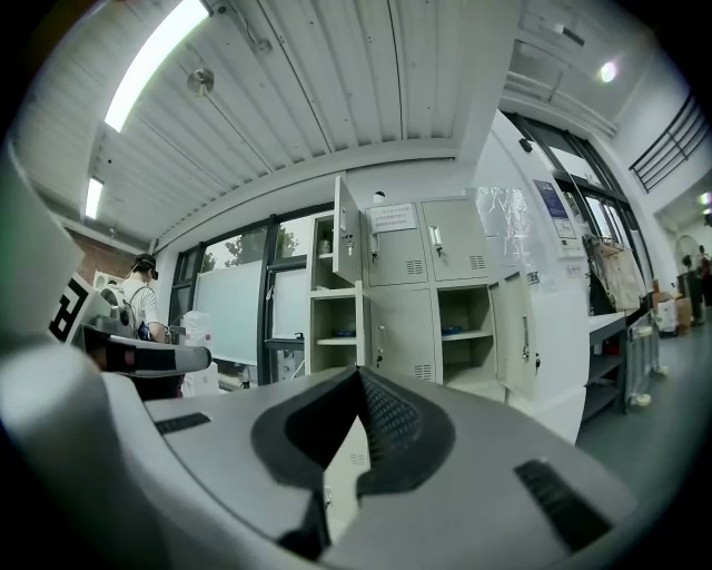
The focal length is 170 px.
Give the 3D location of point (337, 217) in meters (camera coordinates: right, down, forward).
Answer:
(-0.079, -0.244, 0.581)

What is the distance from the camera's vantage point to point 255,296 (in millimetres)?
1823

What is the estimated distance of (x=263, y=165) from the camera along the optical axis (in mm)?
1517

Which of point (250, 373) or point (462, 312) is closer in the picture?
point (462, 312)

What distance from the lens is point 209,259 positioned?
2.247 metres

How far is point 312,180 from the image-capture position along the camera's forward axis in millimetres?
1583

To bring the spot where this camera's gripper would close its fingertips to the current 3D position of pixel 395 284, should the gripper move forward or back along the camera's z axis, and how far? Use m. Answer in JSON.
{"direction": "forward", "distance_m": 0.629}

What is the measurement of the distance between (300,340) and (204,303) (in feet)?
6.338

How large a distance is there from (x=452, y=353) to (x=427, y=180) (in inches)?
57.08

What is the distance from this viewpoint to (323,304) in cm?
94.7

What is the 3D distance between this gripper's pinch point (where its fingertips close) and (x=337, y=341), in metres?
0.690

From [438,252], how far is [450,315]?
52.0cm

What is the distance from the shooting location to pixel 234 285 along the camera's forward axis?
1954 millimetres

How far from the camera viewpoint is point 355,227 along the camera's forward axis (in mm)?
768

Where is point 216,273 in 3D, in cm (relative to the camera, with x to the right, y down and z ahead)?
(-218.0, -18.0, 211.3)

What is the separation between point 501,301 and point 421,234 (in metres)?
0.456

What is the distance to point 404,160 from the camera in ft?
4.712

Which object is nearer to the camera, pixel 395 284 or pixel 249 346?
pixel 395 284

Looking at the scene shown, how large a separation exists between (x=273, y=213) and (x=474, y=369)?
8.383 ft

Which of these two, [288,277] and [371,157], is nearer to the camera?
[371,157]

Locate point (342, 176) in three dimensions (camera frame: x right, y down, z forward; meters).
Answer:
(-0.175, -1.097, 1.524)

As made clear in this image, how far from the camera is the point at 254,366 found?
170.5 centimetres

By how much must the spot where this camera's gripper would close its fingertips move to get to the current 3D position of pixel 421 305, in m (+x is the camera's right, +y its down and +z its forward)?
(0.270, 0.034, 0.586)

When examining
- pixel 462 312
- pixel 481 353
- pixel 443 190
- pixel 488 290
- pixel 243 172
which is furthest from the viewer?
pixel 243 172

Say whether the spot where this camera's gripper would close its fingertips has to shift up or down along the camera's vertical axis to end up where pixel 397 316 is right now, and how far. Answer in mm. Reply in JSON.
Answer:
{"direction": "down", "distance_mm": 82}

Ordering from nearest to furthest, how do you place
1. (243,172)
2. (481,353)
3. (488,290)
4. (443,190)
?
(488,290) < (481,353) < (443,190) < (243,172)

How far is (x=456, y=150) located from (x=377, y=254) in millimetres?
1492
